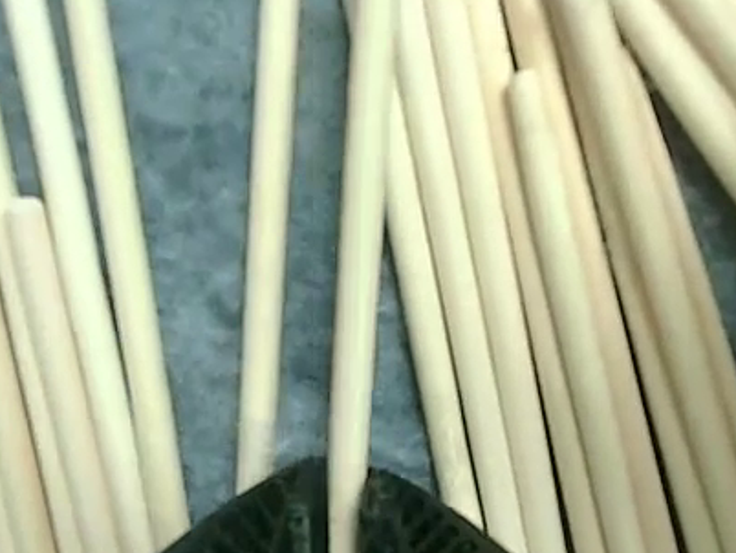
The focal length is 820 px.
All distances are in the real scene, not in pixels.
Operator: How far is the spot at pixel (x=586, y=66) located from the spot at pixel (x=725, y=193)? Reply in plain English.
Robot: Just about 3.0 cm.
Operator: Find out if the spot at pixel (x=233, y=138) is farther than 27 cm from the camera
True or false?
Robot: False.
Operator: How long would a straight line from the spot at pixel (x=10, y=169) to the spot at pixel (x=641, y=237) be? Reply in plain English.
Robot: Somewhere around 9.2 cm.
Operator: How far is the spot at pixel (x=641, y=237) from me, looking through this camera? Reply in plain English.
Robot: 11.8 cm, roughly.
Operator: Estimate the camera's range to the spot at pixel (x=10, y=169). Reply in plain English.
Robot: Somewhere near 12.4 cm.
